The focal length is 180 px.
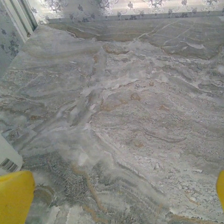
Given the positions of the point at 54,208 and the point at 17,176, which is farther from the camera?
the point at 54,208

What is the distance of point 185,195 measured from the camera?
0.171 meters

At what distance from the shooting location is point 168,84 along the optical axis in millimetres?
263

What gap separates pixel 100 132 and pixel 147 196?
0.091m

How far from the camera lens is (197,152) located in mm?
195

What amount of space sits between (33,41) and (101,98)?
0.770 ft

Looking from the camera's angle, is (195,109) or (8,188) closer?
(8,188)

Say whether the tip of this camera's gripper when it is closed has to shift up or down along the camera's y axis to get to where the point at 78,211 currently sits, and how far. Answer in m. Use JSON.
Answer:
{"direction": "down", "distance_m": 0.060}

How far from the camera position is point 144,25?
373 millimetres

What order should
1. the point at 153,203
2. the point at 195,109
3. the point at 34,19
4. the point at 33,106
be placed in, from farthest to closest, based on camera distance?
the point at 34,19
the point at 33,106
the point at 195,109
the point at 153,203

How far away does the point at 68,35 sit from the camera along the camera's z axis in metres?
0.384

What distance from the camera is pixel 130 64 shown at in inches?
11.86

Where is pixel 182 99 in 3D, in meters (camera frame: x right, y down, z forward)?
(0.095, -0.017, 0.242)

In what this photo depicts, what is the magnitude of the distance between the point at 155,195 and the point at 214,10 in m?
0.410

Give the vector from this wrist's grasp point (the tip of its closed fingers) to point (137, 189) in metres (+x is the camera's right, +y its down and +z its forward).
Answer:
(0.018, 0.042, 0.088)

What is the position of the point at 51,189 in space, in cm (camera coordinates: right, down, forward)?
(-6.3, 8.1, 19.4)

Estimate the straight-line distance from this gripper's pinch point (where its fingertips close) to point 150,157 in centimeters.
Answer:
11.3

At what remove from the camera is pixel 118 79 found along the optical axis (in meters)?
0.282

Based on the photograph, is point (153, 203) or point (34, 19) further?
point (34, 19)

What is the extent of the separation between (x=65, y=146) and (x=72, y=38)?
0.808 ft

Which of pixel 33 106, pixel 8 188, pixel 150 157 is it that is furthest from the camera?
pixel 33 106

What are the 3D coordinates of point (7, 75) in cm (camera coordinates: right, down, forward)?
(-18.1, -6.4, 32.7)

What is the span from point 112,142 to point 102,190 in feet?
0.178

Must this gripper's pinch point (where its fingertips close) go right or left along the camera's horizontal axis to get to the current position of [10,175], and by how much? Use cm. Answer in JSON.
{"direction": "left", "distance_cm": 5.3}

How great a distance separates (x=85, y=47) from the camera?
0.349m

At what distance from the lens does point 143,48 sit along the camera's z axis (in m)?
0.325

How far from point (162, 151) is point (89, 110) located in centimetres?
11.1
